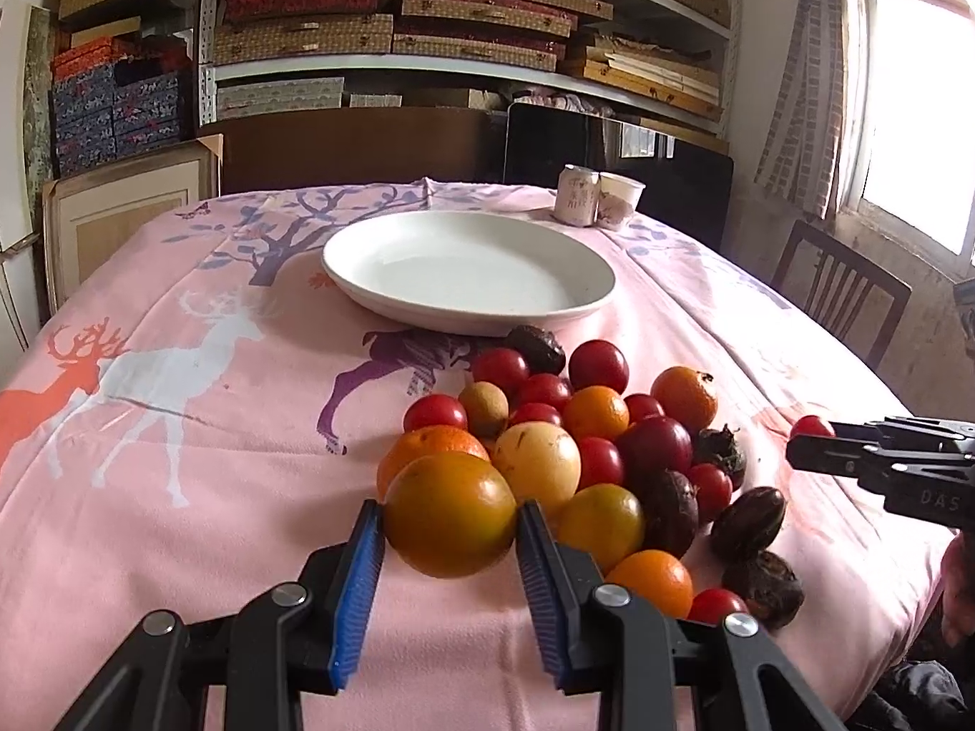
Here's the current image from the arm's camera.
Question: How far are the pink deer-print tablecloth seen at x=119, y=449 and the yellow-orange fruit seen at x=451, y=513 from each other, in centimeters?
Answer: 20 centimeters

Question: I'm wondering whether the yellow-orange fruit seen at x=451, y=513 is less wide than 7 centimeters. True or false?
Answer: true

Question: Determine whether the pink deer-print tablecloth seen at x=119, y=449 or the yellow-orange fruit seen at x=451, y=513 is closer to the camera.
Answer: the yellow-orange fruit

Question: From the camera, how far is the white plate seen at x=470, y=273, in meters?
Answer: 0.40 meters

